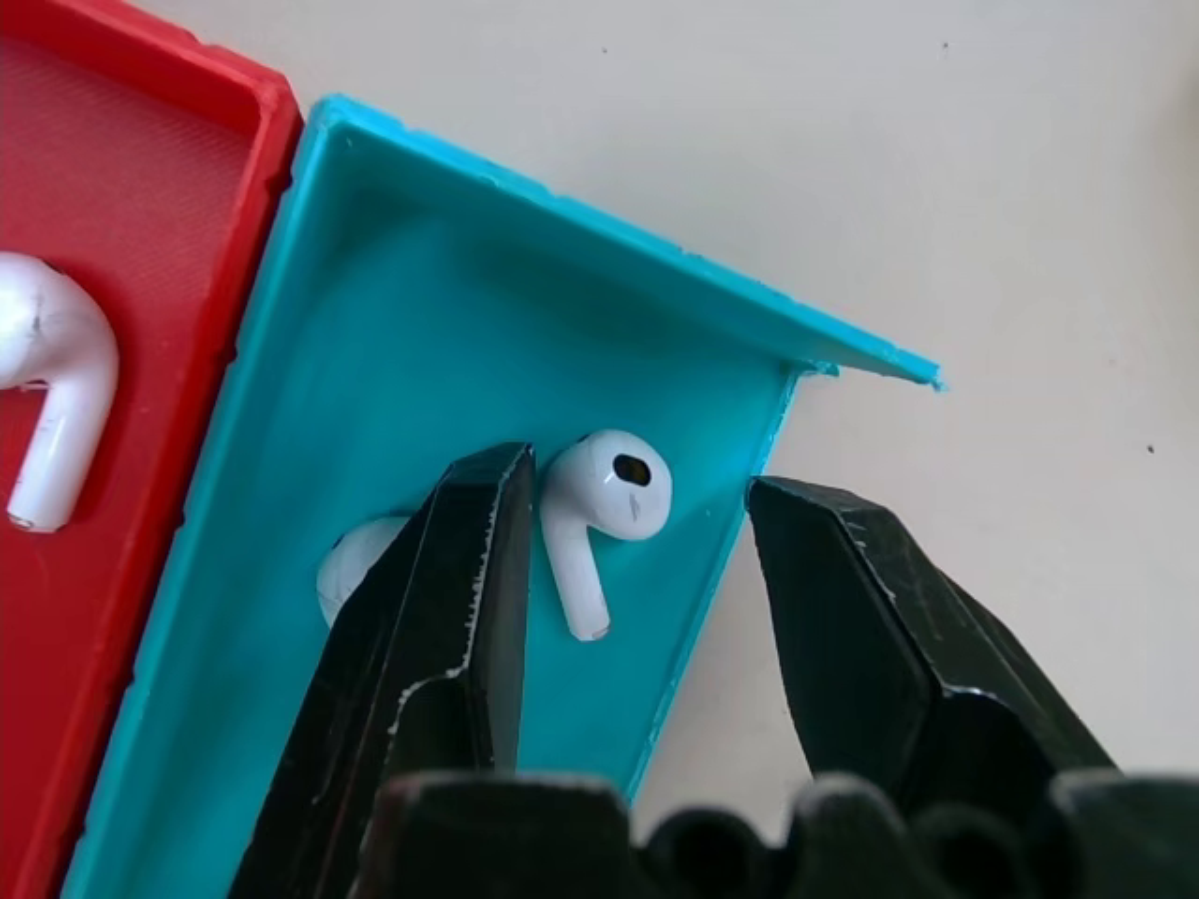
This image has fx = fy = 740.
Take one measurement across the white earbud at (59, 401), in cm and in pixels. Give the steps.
Real span ~ 3.0 cm
Endpoints: (59, 274), (59, 527)
Apparent span = 527 - 274 = 253 px
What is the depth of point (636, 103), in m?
0.104
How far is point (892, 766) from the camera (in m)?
0.065
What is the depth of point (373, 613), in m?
0.066
